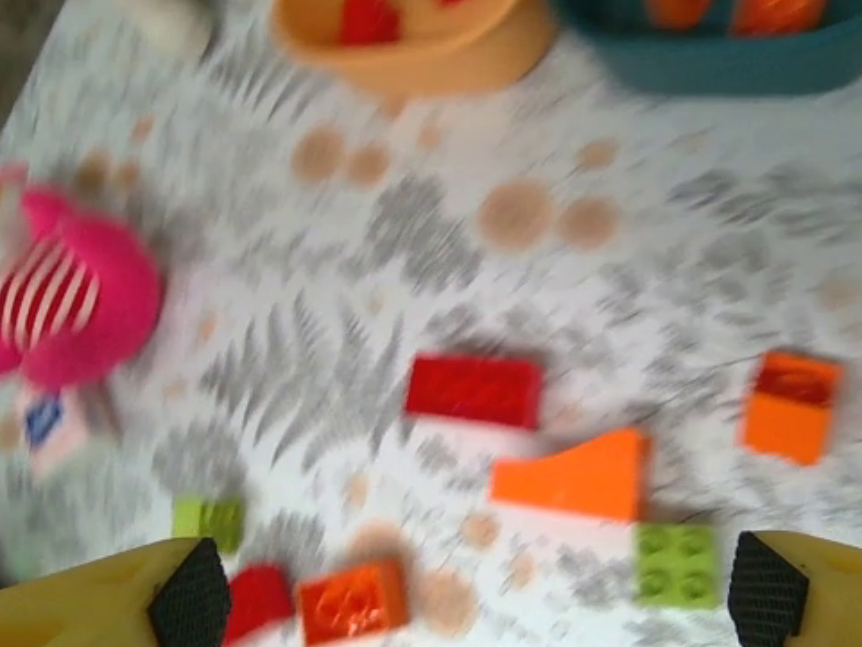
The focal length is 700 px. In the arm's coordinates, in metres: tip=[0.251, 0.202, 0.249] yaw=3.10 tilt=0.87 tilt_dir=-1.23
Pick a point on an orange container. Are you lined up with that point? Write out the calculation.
Orange container: pixel (413, 24)
Where the gripper would land if lowered vertically: (695, 554)
Offset right in the image ~ -0.133 m
Offset up in the image ~ 0.316 m
Image right, in the arm's axes = (cos(yaw), sin(yaw)) = (cos(3.10), sin(3.10)) = (-0.999, 0.042)
Image up, in the arm's axes = (-sin(yaw), cos(yaw)) = (-0.042, -0.999)
Move = offset right * image right + offset up * image up = -0.133 * (-0.999, 0.042) + 0.316 * (-0.042, -0.999) = (0.120, -0.321) m
Target = tip + move = (0.251, 0.202) + (0.120, -0.321) = (0.371, -0.119) m
Distance to move = sqrt(0.120**2 + (-0.321)**2) = 0.343 m
Lined up (within 0.02 m)? 0.343 >= 0.02, so no
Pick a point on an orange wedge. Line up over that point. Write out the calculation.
Orange wedge: pixel (574, 475)
Where the gripper would land if lowered vertically: (695, 554)
Offset right in the image ~ -0.043 m
Offset up in the image ~ 0.032 m
Image right, in the arm's axes = (cos(yaw), sin(yaw)) = (cos(3.10), sin(3.10)) = (-0.999, 0.042)
Image up, in the arm's axes = (-sin(yaw), cos(yaw)) = (-0.042, -0.999)
Move = offset right * image right + offset up * image up = -0.043 * (-0.999, 0.042) + 0.032 * (-0.042, -0.999) = (0.042, -0.034) m
Target = tip + move = (0.251, 0.202) + (0.042, -0.034) = (0.293, 0.168) m
Distance to move = sqrt(0.042**2 + (-0.034)**2) = 0.054 m
Lined up before the move (within 0.02 m)? 0.054 >= 0.02, so no
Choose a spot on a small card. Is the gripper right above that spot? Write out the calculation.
Small card: pixel (54, 427)
Where the gripper would land if lowered vertically: (695, 554)
Offset right in the image ~ -0.377 m
Offset up in the image ~ 0.080 m
Image right, in the arm's axes = (cos(yaw), sin(yaw)) = (cos(3.10), sin(3.10)) = (-0.999, 0.042)
Image up, in the arm's axes = (-sin(yaw), cos(yaw)) = (-0.042, -0.999)
Move = offset right * image right + offset up * image up = -0.377 * (-0.999, 0.042) + 0.080 * (-0.042, -0.999) = (0.373, -0.096) m
Target = tip + move = (0.251, 0.202) + (0.373, -0.096) = (0.624, 0.106) m
Distance to move = sqrt(0.373**2 + (-0.096)**2) = 0.385 m
Lined up (within 0.02 m)? 0.385 >= 0.02, so no
